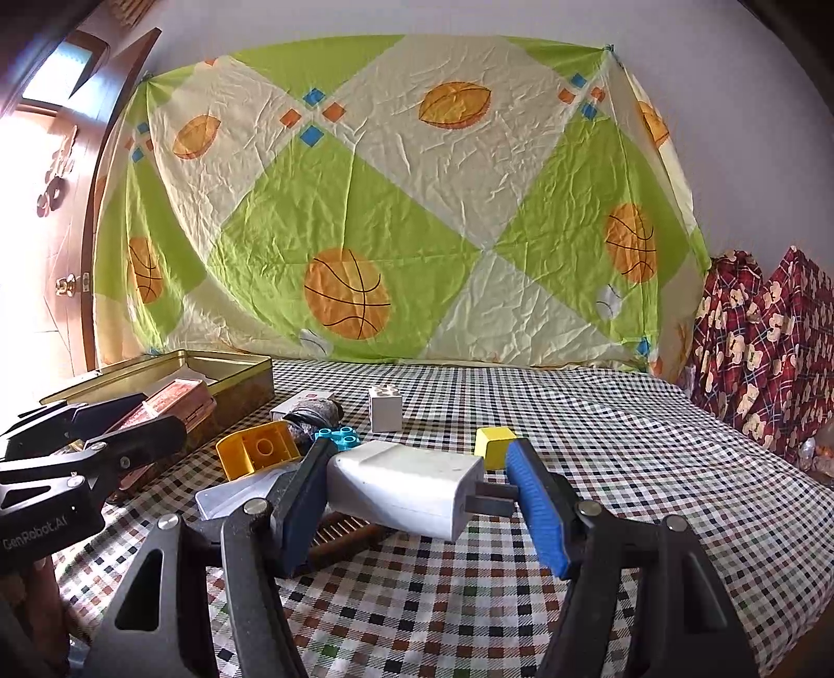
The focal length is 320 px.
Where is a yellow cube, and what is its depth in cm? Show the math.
Location: (493, 445)
Edge pixels: (492, 471), (497, 426)
Apparent size = √((497 - 492)² + (471 - 426)²) = 45 px
Actual size ≈ 3.7 cm
Depth = focal length × actual size / apparent size = 320 × 3.7 / 45 = 26.3 cm
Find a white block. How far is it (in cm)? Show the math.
Location: (385, 410)
Edge pixels: (368, 408), (402, 408)
Apparent size = 402 - 368 = 34 px
Actual size ≈ 3.3 cm
Depth = focal length × actual size / apparent size = 320 × 3.3 / 34 = 31.1 cm
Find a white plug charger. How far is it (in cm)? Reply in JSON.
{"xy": [407, 487], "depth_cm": 9.0}
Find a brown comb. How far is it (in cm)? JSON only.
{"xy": [339, 543], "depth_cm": 14.5}
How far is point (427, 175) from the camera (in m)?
0.487
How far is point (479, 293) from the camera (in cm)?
52.9
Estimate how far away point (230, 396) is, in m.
0.295
